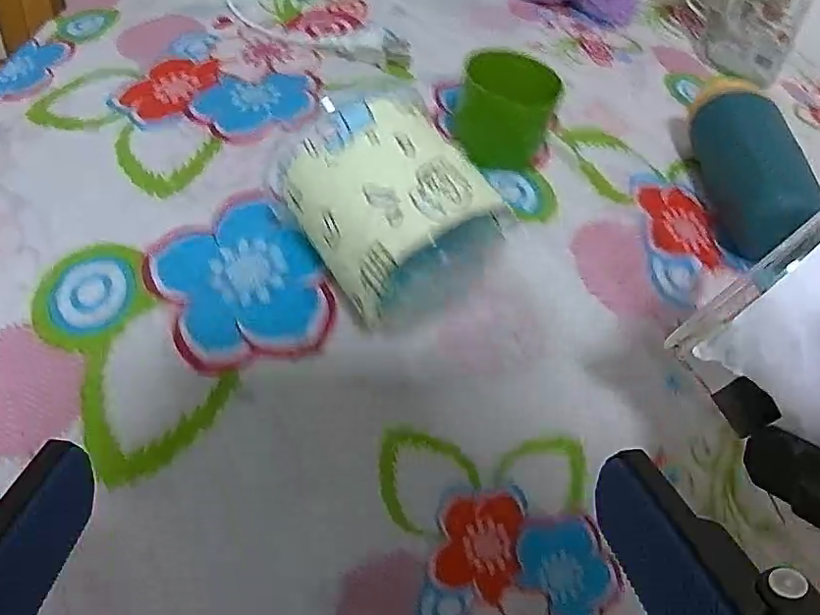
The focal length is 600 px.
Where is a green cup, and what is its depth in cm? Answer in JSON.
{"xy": [508, 109], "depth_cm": 27.2}
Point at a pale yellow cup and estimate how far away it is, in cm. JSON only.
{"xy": [395, 207], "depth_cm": 19.6}
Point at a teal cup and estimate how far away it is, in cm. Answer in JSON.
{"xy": [753, 168], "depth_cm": 25.8}
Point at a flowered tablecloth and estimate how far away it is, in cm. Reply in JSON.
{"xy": [238, 473], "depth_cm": 19.4}
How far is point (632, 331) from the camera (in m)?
0.242
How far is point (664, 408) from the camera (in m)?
0.217
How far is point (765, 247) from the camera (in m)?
0.259
